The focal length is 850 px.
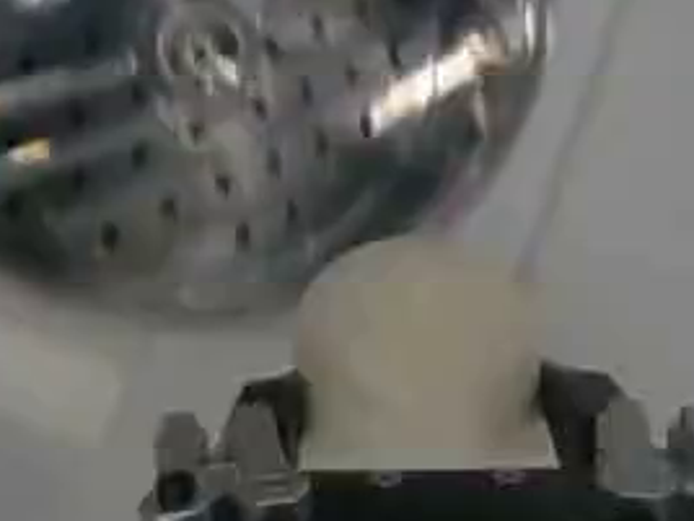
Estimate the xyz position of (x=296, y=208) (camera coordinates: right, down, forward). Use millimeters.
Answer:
(-21, -22, 353)

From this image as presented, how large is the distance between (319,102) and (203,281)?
9.3 centimetres

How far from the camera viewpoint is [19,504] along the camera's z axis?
1.449 ft

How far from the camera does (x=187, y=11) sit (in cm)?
33.4

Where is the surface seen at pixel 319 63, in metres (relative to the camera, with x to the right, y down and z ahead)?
(-0.012, -0.085, 0.359)

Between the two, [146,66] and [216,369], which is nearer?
[146,66]

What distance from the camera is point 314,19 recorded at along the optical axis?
14.16 inches

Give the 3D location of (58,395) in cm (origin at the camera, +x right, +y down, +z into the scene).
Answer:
(-14.9, 6.9, 45.1)

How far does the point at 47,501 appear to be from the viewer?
448 millimetres

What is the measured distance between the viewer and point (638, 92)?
0.599m

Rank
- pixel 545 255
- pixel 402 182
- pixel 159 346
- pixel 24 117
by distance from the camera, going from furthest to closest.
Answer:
pixel 545 255, pixel 159 346, pixel 402 182, pixel 24 117

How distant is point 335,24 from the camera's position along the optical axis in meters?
0.363

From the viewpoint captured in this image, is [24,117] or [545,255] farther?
[545,255]

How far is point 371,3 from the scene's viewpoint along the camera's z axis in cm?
36.9

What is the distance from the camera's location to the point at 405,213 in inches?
12.81

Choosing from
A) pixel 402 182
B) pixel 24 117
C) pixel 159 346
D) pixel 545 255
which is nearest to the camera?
pixel 24 117

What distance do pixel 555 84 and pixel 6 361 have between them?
1.379 ft

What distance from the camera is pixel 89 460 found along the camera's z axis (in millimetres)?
458

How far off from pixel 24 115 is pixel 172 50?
6.2cm

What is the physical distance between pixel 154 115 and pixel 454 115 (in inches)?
4.76

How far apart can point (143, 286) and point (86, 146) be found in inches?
2.24

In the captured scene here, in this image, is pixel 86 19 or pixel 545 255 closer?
pixel 86 19

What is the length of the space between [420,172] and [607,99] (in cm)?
33.9
